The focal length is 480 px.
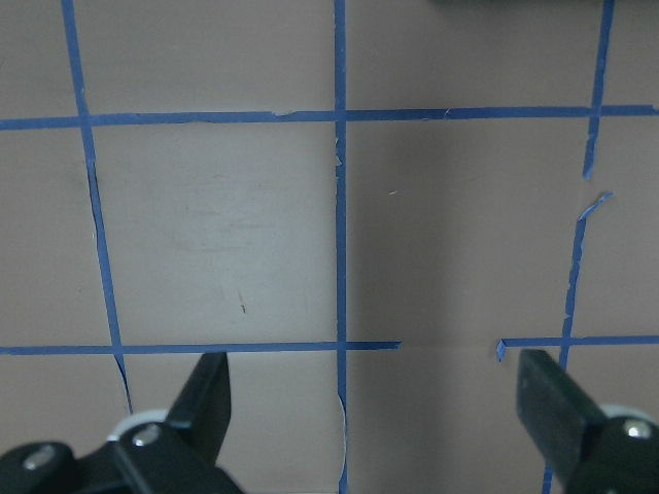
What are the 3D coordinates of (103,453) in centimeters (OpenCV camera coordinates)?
(-4.8, 4.3, 9.9)

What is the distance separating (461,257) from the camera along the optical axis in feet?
1.595

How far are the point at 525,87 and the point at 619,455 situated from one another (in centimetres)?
41.5

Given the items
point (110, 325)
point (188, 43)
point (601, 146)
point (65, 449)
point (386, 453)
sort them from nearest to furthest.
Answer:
point (65, 449)
point (188, 43)
point (601, 146)
point (110, 325)
point (386, 453)

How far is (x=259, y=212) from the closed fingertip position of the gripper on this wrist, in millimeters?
327

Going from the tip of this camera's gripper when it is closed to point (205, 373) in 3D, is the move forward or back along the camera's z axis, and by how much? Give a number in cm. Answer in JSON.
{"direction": "back", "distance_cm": 3.2}

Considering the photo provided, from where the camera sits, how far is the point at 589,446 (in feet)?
0.342

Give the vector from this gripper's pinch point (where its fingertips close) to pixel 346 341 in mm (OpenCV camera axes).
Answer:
(-3, 62, 350)

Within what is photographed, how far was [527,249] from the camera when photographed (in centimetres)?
48.5

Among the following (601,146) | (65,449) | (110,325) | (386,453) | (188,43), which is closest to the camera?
(65,449)

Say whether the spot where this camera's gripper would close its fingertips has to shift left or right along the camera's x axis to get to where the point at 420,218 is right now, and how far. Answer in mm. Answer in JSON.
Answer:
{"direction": "right", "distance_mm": 70}

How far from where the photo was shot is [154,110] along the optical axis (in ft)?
1.450

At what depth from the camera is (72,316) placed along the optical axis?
498 mm

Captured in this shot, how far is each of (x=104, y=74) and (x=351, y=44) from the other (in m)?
0.225

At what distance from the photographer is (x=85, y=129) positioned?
44.7 centimetres

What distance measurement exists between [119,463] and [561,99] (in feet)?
1.533

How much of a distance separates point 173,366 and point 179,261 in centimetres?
12.0

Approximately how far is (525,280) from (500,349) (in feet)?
0.263

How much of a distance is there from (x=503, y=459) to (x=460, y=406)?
0.089 m

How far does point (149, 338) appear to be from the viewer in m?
0.505

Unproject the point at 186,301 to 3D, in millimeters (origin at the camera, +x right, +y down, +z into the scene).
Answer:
(-155, 57, 493)

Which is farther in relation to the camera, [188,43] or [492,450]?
[492,450]

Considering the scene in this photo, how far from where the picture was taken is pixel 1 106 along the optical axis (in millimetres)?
441

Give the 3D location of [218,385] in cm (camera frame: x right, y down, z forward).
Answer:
(-3.3, 3.8, 13.2)

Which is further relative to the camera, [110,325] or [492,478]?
[492,478]

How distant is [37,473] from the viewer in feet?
0.286

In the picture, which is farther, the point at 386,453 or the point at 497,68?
the point at 386,453
